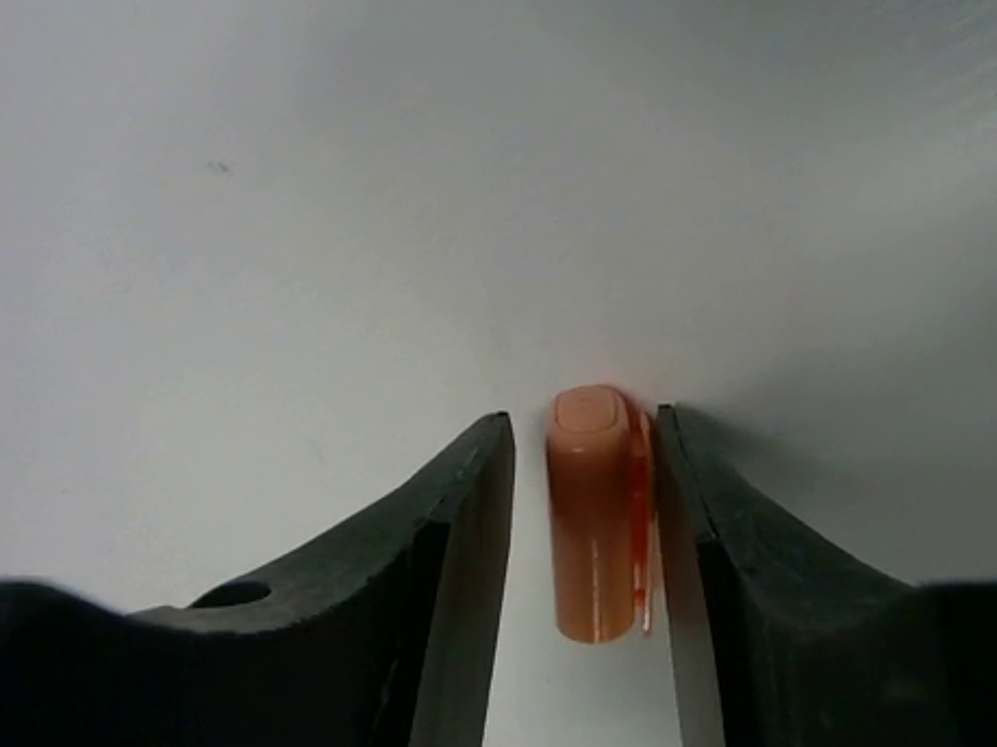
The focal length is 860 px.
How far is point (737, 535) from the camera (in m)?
0.091
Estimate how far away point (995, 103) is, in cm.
11.3
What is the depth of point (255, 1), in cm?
16.8
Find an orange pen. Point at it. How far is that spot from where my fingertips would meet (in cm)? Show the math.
Where the fingertips would meet: at (584, 432), depth ~ 14.9 cm
Orange pen: at (598, 428), depth ~ 14.5 cm
Ahead = object depth - fingertip depth = 14.5 - 14.9 = -0.4 cm
Right of the fingertips ~ 0.2 cm
Down from the fingertips ~ -0.1 cm
Distance = sqrt(ahead**2 + right**2 + down**2) = sqrt((-0.4)**2 + 0.2**2 + (-0.1)**2) = 0.5 cm
